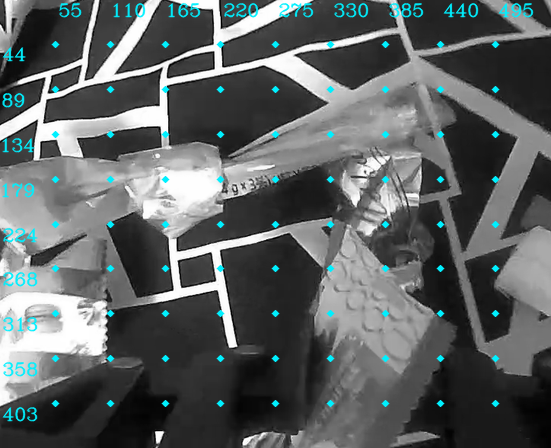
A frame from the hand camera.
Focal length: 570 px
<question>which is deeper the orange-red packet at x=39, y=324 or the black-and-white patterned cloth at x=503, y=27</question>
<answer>The black-and-white patterned cloth is the more distant one.</answer>
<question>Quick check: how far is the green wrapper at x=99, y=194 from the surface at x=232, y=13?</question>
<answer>12.4 cm or so.</answer>
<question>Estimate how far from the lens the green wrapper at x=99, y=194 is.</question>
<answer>Somewhere near 19.1 cm.</answer>
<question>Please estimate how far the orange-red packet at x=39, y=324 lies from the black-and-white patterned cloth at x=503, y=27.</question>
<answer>~22.6 cm</answer>
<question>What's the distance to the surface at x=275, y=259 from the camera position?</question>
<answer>I'd estimate 20.8 cm.</answer>
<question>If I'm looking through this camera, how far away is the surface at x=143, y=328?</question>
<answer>Roughly 20.7 cm.</answer>
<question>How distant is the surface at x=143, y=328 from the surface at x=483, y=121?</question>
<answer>Around 15.4 cm.</answer>
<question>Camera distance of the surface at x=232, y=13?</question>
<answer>26.5 cm, roughly.</answer>
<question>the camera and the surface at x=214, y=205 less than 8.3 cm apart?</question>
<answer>no</answer>
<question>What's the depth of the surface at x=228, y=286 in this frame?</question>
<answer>Around 20.7 cm.</answer>
